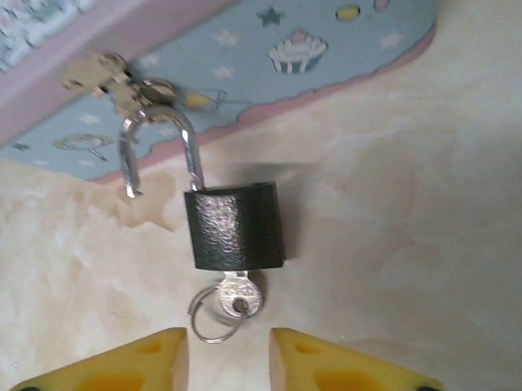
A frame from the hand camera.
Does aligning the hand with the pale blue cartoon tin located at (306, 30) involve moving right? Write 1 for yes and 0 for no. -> 1
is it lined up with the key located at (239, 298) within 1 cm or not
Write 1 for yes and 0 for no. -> 0
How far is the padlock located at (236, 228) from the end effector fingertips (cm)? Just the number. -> 4.3
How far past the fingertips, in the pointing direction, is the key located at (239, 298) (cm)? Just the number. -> 4.2
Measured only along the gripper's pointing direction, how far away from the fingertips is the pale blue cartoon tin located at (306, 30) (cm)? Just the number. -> 4.5
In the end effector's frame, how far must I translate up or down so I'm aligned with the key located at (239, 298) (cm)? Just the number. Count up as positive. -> -2.0
